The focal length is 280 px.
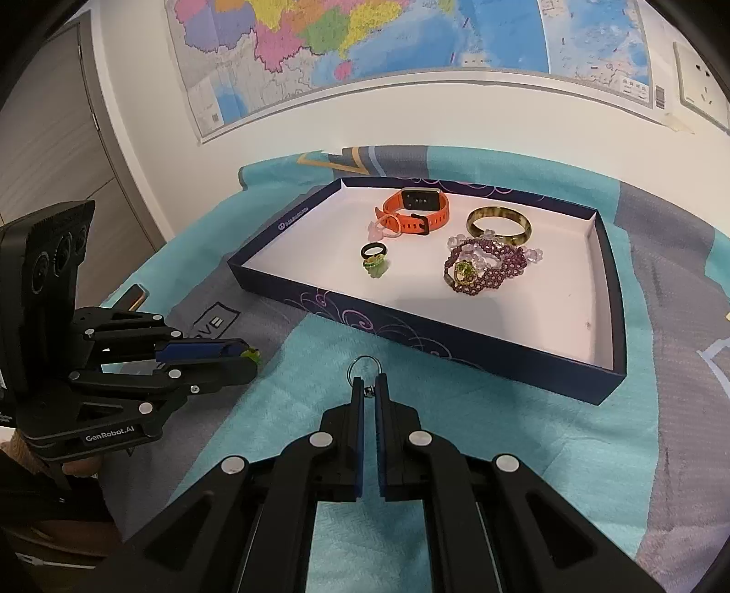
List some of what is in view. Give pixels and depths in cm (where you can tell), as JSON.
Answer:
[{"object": "purple bead bracelet", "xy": [485, 269]}, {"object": "orange watch", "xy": [418, 211]}, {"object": "wall", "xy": [365, 117], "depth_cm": 36.1}, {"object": "thin silver ring", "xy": [364, 369]}, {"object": "gold bangle", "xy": [499, 226]}, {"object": "green ring", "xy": [375, 267]}]

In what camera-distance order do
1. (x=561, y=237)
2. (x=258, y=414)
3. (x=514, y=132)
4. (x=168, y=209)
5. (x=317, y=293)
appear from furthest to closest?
(x=168, y=209)
(x=514, y=132)
(x=561, y=237)
(x=317, y=293)
(x=258, y=414)

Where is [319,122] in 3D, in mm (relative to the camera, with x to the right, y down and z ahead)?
(-76, -294, 402)

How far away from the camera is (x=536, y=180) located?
0.27 m

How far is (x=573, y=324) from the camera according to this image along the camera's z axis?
148 millimetres

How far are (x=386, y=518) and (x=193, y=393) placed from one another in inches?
4.55

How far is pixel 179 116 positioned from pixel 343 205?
70.0 cm

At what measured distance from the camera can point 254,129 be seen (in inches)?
18.88

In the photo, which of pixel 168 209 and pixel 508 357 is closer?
pixel 508 357

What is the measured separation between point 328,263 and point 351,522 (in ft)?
0.66

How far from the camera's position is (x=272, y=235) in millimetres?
269

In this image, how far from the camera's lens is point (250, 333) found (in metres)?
0.20

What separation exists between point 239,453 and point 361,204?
28.3 cm

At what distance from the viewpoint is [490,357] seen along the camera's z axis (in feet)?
0.43

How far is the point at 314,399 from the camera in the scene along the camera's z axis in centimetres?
15.3

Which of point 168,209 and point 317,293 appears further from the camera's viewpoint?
point 168,209

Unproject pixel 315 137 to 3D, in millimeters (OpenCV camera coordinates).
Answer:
(-86, -279, 428)

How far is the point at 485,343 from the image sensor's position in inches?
4.95
